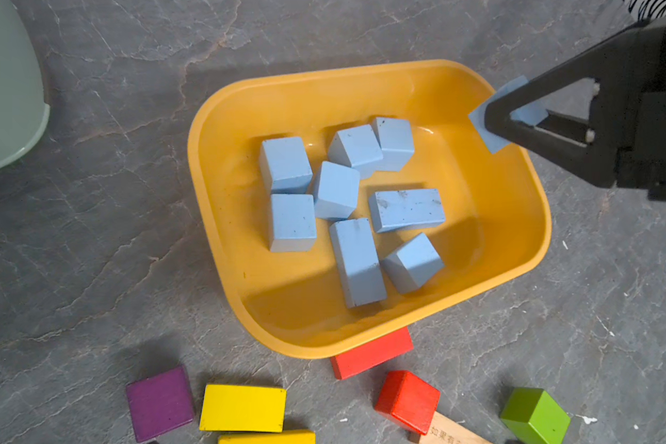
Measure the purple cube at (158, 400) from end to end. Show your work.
Physical size ≈ 2.9 cm
Edges: (150, 377), (170, 430)
Size in the image = √((170 - 150)² + (430 - 377)²) = 57 px
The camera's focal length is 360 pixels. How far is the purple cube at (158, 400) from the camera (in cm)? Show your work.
Distance from the camera = focal length · physical size / size in the image = 360 · 2.9 / 57 = 18.3 cm
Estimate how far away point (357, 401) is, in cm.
25.5
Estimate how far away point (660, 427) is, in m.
0.334
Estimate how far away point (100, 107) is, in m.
0.255
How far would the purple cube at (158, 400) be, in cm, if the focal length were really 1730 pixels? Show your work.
Distance from the camera = focal length · physical size / size in the image = 1730 · 2.9 / 57 = 88.0 cm
